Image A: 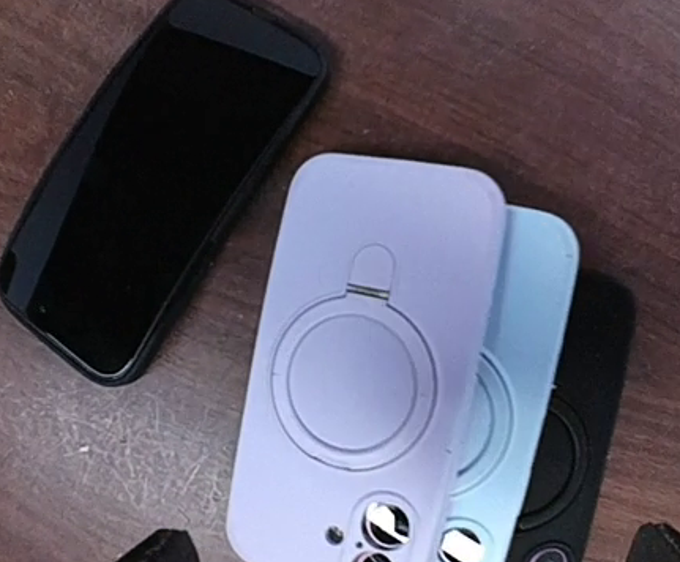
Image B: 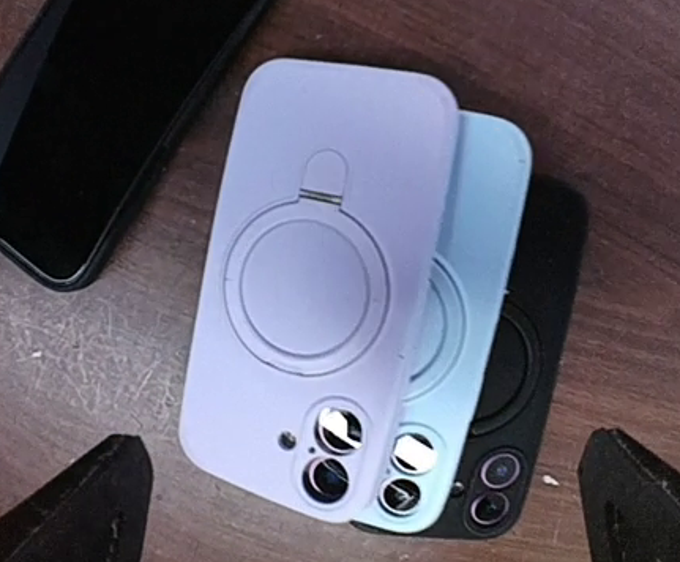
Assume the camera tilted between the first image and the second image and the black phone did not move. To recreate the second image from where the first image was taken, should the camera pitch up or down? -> down
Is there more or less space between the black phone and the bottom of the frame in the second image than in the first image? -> more
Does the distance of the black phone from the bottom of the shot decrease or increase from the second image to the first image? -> decrease
